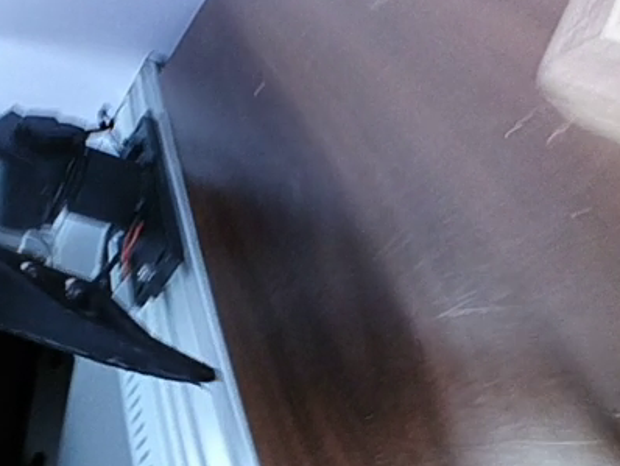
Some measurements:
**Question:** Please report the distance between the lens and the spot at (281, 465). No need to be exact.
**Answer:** Approximately 23 centimeters.

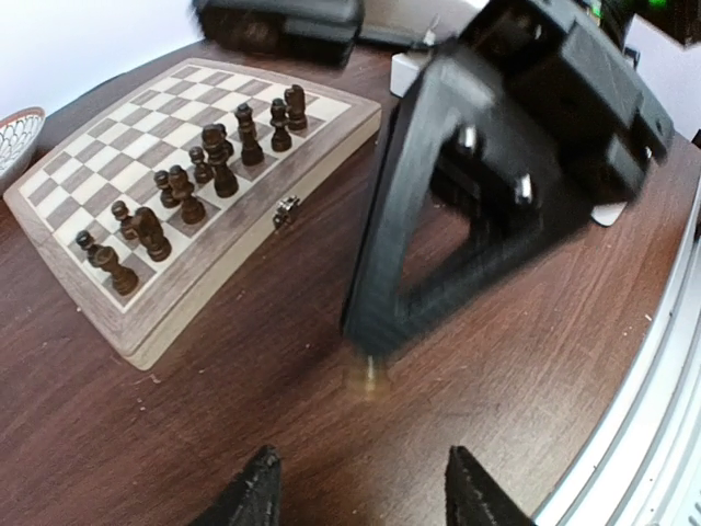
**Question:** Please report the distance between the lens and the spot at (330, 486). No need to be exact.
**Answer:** Approximately 17 centimeters.

